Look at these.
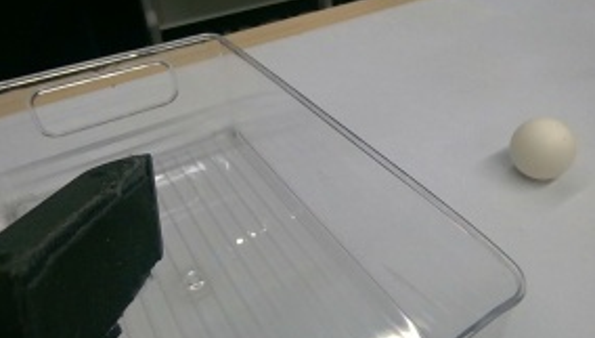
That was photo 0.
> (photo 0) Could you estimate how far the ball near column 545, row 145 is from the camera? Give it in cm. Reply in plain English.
Measured from the camera, the ball near column 545, row 145 is 26.4cm away.
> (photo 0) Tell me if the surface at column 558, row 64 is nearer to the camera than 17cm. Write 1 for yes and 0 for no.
0
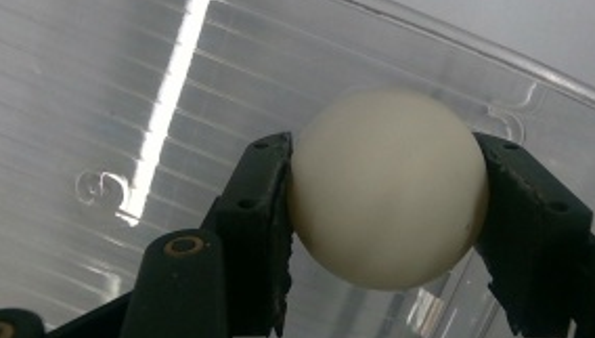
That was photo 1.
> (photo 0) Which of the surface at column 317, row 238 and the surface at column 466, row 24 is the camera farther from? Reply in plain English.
In terms of distance to the camera, between the surface at column 317, row 238 and the surface at column 466, row 24 the larger belongs to the surface at column 466, row 24.
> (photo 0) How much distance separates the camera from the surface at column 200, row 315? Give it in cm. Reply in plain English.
The range from the camera to the surface at column 200, row 315 is 23.0cm.
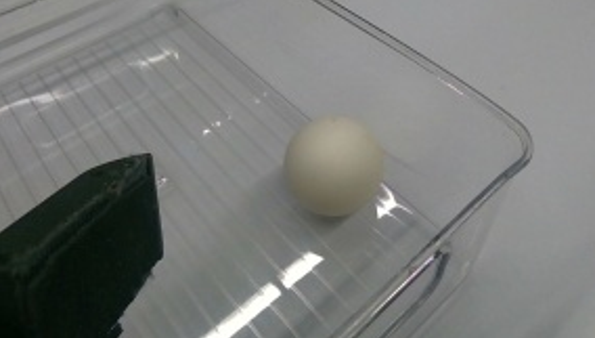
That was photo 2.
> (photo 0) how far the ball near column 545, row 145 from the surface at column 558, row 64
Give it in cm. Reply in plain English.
The surface at column 558, row 64 lies at a distance from the ball near column 545, row 145 of about 19.7cm.
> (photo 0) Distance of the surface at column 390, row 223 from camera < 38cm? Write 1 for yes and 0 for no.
1
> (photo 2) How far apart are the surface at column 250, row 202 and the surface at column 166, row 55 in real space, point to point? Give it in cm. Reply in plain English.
Taking depth into account, the surface at column 250, row 202 and the surface at column 166, row 55 are 12.0cm apart.
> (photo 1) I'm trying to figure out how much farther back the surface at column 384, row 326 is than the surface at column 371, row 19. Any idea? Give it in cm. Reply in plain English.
Relative to the camera, the surface at column 384, row 326 is deeper than the surface at column 371, row 19 by 2.4cm.
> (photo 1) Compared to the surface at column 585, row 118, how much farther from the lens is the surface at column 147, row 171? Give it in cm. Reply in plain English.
Measured from the camera, the surface at column 147, row 171 sits behind the surface at column 585, row 118 by 2.3cm.
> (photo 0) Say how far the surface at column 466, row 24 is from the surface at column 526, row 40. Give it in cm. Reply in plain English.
The real-world distance between the surface at column 466, row 24 and the surface at column 526, row 40 is approximately 7.3cm.
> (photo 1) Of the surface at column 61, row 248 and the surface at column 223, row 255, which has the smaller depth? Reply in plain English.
Of the surface at column 61, row 248 and the surface at column 223, row 255, the lower depth value goes to the surface at column 223, row 255.
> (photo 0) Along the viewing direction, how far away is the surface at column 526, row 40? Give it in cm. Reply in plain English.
Seen from the camera, the surface at column 526, row 40 lies at a depth of 45.2cm.
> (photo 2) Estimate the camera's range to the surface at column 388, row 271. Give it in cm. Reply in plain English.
The surface at column 388, row 271 lies at roughly 18.3cm from the camera.
